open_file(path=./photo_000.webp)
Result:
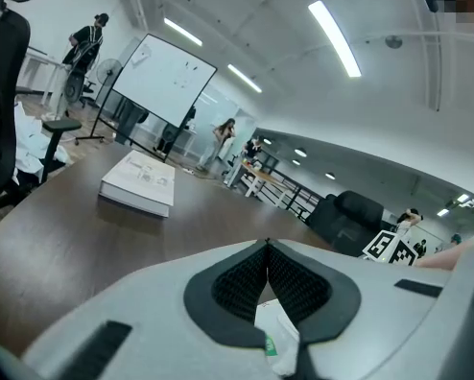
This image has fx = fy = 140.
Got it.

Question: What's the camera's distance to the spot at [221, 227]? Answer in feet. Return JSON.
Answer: {"estimate_ft": 1.5}

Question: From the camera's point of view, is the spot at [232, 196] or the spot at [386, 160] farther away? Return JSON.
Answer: {"estimate": "spot at [386, 160]"}

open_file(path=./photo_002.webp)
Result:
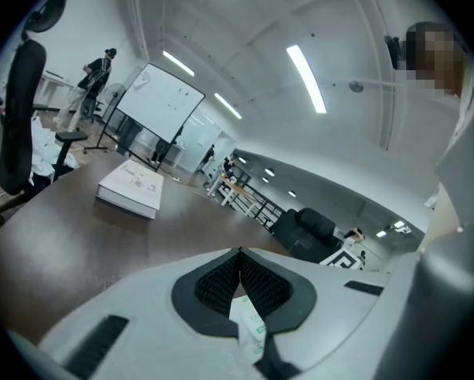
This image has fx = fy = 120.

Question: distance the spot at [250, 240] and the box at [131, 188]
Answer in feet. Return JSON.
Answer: {"estimate_ft": 1.8}

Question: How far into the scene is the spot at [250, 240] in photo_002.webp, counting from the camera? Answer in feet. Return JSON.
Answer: {"estimate_ft": 1.9}

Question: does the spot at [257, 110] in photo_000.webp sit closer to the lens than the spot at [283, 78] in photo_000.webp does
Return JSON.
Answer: {"estimate": false}

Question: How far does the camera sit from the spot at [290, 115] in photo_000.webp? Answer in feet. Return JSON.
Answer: {"estimate_ft": 12.4}

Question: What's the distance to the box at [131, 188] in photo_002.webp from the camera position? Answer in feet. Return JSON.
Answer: {"estimate_ft": 0.9}

